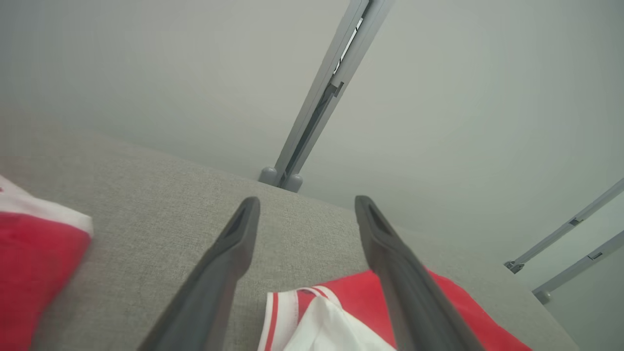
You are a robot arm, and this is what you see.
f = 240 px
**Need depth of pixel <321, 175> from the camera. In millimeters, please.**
Looks like 658 millimeters.

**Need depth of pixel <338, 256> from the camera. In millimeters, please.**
Looks like 279 millimeters.

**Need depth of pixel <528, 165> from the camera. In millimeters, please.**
Looks like 669 millimeters.

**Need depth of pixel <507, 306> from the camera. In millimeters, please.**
Looks like 377 millimeters.

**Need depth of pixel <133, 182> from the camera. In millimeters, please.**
Looks like 237 millimeters.

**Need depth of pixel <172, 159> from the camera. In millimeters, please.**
Looks like 300 millimeters.

